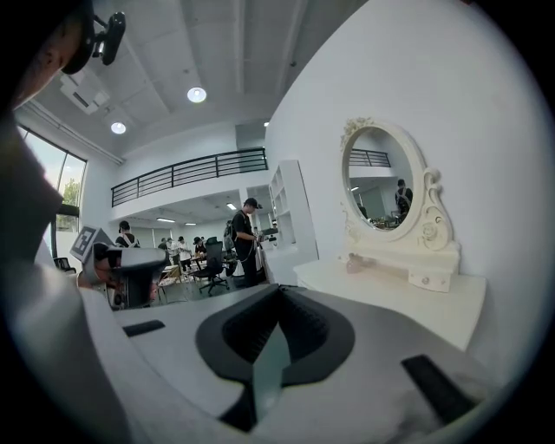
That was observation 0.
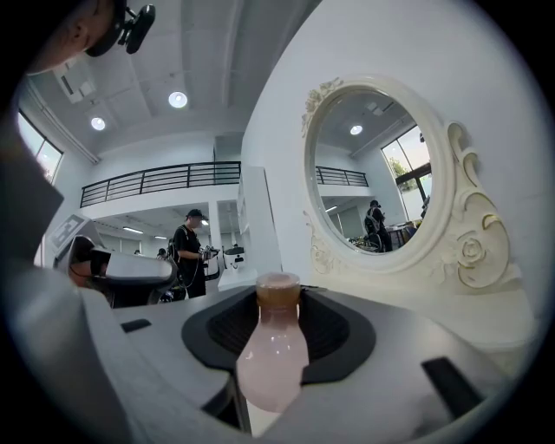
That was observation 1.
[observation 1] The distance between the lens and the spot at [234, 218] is 3.90 metres.
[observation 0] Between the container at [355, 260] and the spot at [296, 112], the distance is 1.64 metres.
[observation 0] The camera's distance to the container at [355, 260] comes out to 0.65 metres.
